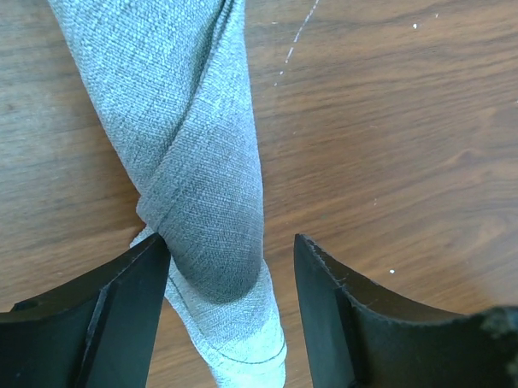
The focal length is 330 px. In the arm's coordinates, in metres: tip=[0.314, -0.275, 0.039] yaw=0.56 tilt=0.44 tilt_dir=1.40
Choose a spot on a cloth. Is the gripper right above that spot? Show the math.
Cloth: pixel (155, 44)
Going straight down, the gripper lands at: (231, 240)
Gap right in the picture ≈ -0.022 m
Gap up in the picture ≈ 0.081 m
Picture right, in the arm's axes = (cos(yaw), sin(yaw)) = (cos(0.56), sin(0.56)) = (0.847, 0.531)
Picture up, in the arm's axes = (-sin(yaw), cos(yaw)) = (-0.531, 0.847)
Move = gap right × picture right + gap up × picture up = -0.022 × (0.847, 0.531) + 0.081 × (-0.531, 0.847) = (-0.062, 0.057) m
Goal = tip + move = (0.314, -0.275) + (-0.062, 0.057) = (0.252, -0.218) m
Length of the move = √((-0.062)² + 0.057²) = 0.084 m
Lined up (within 0.02 m)? 0.084 ≥ 0.02, so no
